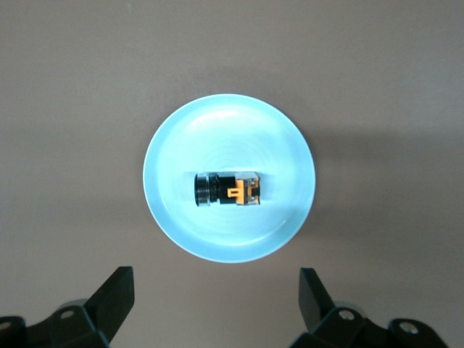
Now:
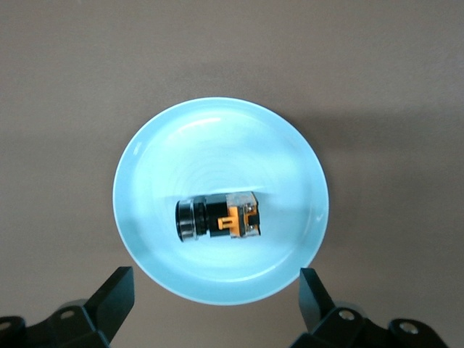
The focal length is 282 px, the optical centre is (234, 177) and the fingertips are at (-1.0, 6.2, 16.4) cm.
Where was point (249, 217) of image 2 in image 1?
[252, 189]
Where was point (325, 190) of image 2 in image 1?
[312, 175]
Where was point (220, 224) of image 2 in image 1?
[229, 193]
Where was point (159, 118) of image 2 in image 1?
[186, 107]
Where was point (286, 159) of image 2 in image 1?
[284, 148]
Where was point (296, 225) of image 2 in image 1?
[288, 202]
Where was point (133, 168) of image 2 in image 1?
[161, 146]
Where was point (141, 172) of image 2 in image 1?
[167, 150]
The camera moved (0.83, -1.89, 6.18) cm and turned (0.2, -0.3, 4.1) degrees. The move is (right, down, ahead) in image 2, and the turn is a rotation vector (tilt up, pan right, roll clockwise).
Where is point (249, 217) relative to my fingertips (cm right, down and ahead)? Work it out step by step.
Same point in image 1: (252, 189)
Lens distortion: small
Corrected for the turn = (252, 189) rotated by (-0.2, 0.3, -4.1) degrees = (254, 189)
Parallax in y = 189 - 217 = -28 px
Pixels from centre = 189 - 177 = 12 px
Depth = (focal length × move down - pixels from centre × move ahead) / parallax = (282 × (-1.89) - 12 × 6.18) / (-28) = (-532.98 - 74.16) / (-28) = -607.14 / (-28) = 21.7 cm
Right of the camera = (x - centre x) × depth / focal length = (249 - 234) × 21.7 / 282 = 1.2 cm
Down from the camera = (y - centre y) × depth / focal length = (217 - 177) × 21.7 / 282 = 3.1 cm
Offset = (right, down, depth) - fingertips = (1.2, 3.1, 21.7) - (-1.0, 6.2, 16.4) = (2.2, -3.1, 5.3) cm
Would closing now pinch that exact spot? no
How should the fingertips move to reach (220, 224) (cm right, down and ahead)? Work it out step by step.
Same point in image 1: (229, 193)
Lens distortion: small
Corrected for the turn = (229, 193) rotated by (-0.2, 0.3, -4.1) degrees = (232, 194)
Parallax in y = 194 - 224 = -30 px
Pixels from centre = 194 - 177 = 17 px
Depth = (focal length × move down - pixels from centre × move ahead) / parallax = (282 × (-1.89) - 17 × 6.18) / (-30) = (-532.98 - 105.06) / (-30) = -638.04 / (-30) = 21.3 cm
Right of the camera = (x - centre x) × depth / focal length = (220 - 234) × 21.3 / 282 = -1.1 cm
Down from the camera = (y - centre y) × depth / focal length = (224 - 177) × 21.3 / 282 = 3.6 cm
Offset = (right, down, depth) - fingertips = (-1.1, 3.6, 21.3) - (-1.0, 6.2, 16.4) = (-0.1, -2.6, 4.9) cm
Would closing now pinch that exact spot? no
